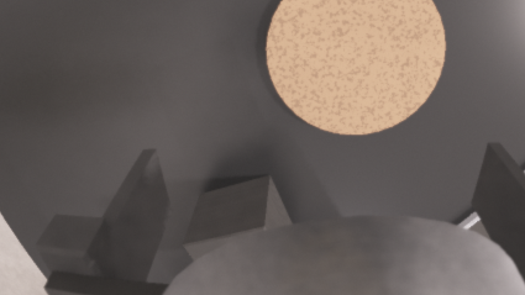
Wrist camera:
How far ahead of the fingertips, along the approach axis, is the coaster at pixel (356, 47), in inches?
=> 3.4in ahead.
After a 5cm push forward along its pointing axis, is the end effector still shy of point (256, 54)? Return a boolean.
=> true
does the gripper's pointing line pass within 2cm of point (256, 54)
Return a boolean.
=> false
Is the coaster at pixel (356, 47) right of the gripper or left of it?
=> Hmm, right.
